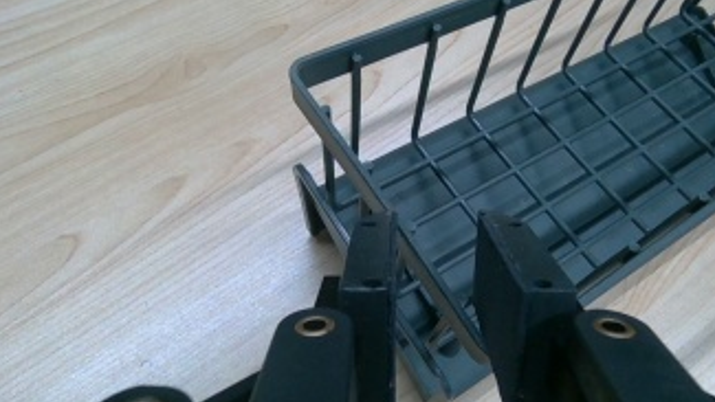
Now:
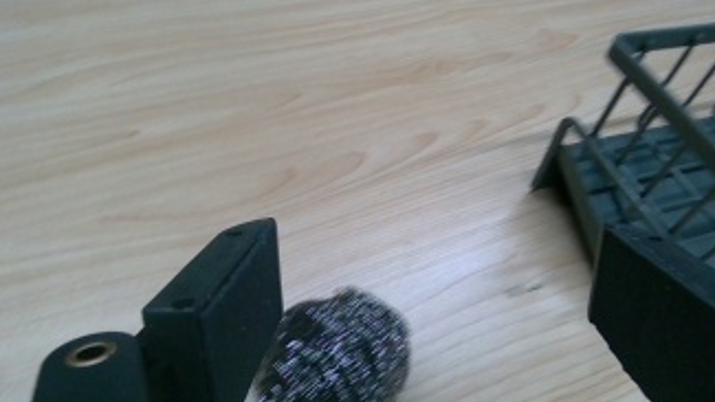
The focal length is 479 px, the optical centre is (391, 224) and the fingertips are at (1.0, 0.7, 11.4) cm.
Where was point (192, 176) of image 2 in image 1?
out of view
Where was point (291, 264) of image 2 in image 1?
out of view
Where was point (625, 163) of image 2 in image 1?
[404, 195]
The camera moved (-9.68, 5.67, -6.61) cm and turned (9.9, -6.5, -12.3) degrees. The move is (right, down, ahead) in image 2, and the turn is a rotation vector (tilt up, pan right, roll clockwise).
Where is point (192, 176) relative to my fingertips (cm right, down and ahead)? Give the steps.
In image 1: out of view, so can't triangulate
Depth ≈ 26.2 cm
Right of the camera = (x - centre x) × depth / focal length = (192 - 391) × 26.2 / 479 = -10.9 cm
Down from the camera = (y - centre y) × depth / focal length = (176 - 224) × 26.2 / 479 = -2.6 cm
From the fingertips = (right, down, depth) - fingertips = (-10.9, -2.6, 26.2) - (1.0, 0.7, 11.4) = (-11.9, -3.3, 14.8) cm
Would the fingertips close on that exact spot? no
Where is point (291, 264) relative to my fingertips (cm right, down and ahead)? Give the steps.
In image 1: out of view, so can't triangulate
Depth ≈ 23.8 cm
Right of the camera = (x - centre x) × depth / focal length = (291 - 391) × 23.8 / 479 = -5.0 cm
Down from the camera = (y - centre y) × depth / focal length = (264 - 224) × 23.8 / 479 = 2.0 cm
From the fingertips = (right, down, depth) - fingertips = (-5.0, 2.0, 23.8) - (1.0, 0.7, 11.4) = (-6.0, 1.3, 12.4) cm
Would the fingertips close on that exact spot? no
